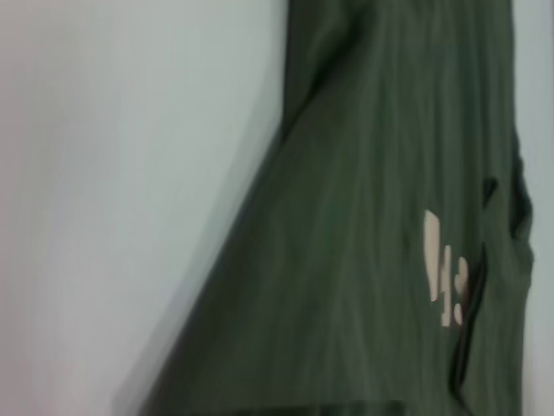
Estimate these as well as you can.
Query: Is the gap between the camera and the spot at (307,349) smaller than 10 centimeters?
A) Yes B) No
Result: B) No
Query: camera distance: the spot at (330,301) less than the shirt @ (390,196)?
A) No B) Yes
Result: B) Yes
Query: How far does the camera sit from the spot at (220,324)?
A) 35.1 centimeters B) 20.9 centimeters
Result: B) 20.9 centimeters
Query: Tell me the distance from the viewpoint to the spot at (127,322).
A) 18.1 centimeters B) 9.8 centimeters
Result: A) 18.1 centimeters
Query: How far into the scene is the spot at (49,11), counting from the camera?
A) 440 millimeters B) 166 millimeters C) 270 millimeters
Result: B) 166 millimeters
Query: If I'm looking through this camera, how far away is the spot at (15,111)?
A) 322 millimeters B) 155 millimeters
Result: B) 155 millimeters
